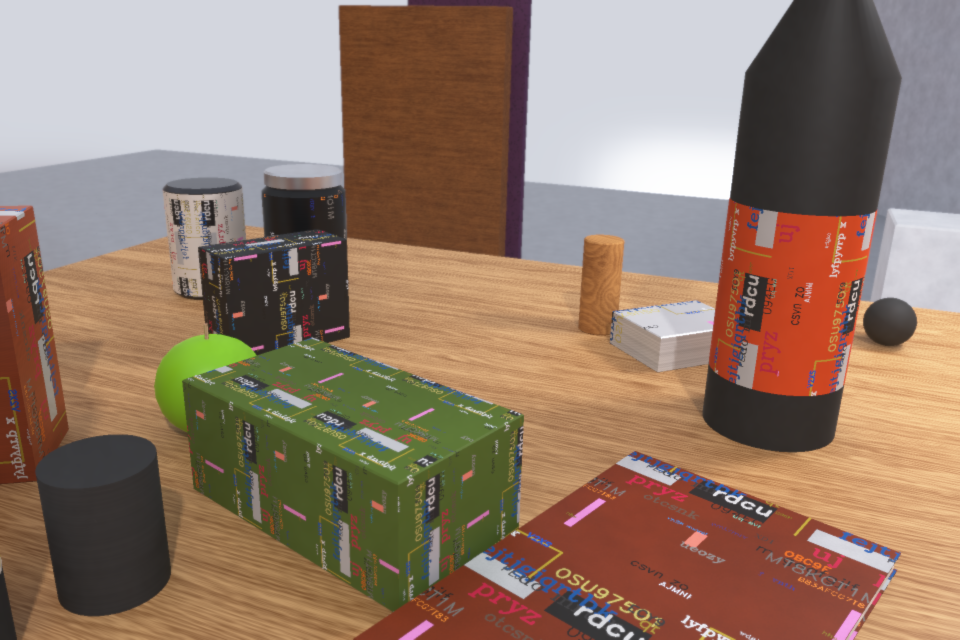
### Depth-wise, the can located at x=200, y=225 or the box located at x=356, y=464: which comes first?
the box

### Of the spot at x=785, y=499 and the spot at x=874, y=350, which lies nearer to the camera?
the spot at x=785, y=499

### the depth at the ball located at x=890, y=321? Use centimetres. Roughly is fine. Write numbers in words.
sixty-nine centimetres

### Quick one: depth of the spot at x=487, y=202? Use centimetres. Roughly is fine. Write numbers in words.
three hundred fifteen centimetres

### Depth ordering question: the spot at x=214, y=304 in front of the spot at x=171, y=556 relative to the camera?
no

